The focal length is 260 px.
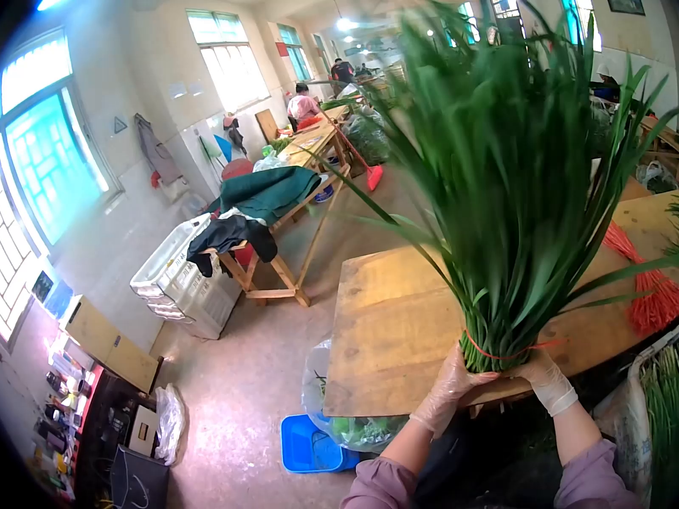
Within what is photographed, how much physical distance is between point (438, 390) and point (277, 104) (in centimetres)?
504.9

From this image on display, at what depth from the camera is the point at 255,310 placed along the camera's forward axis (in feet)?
5.31

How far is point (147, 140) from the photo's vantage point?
5.711 ft

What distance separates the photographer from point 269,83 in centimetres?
404.5

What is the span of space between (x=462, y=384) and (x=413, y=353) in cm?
14.1

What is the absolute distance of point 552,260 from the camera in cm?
16.6

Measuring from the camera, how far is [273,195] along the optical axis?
1.31m

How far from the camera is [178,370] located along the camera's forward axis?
1.45 metres

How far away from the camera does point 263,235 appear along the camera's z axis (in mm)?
1125

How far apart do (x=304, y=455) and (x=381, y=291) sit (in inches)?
30.47

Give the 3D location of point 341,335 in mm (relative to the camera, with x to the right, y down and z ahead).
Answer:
(4, 188, 586)

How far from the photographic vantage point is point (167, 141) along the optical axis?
6.613 feet

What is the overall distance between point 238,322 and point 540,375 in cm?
165.4

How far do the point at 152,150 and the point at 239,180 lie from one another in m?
1.40

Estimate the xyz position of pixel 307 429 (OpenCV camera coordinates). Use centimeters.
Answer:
(-15.2, 73.7, 92.0)

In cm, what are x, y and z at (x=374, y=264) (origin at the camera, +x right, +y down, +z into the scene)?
(9.6, 2.6, 70.3)

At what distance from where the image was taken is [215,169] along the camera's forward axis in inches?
95.00
